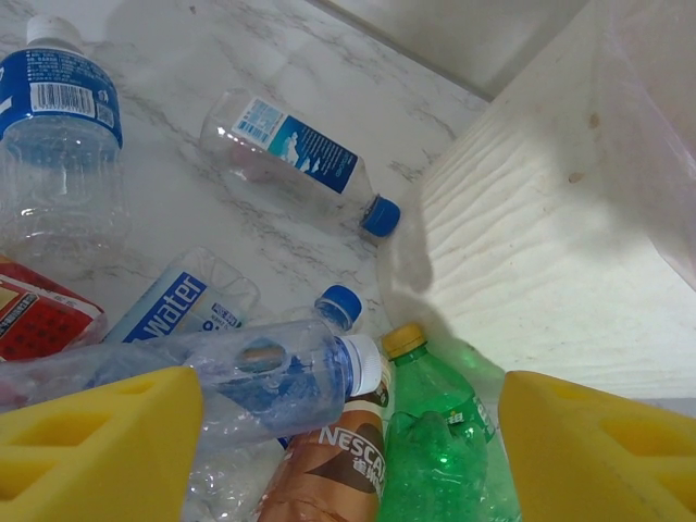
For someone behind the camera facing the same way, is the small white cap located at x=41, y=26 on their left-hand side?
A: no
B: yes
B
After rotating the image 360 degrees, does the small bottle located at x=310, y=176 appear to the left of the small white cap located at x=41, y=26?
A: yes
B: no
B
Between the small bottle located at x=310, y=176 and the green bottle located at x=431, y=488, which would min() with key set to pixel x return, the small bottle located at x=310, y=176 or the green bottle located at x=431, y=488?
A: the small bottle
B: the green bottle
A
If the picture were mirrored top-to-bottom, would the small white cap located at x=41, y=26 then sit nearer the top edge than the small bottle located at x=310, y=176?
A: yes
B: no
B
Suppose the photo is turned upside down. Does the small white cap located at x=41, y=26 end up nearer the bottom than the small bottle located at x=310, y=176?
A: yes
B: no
A
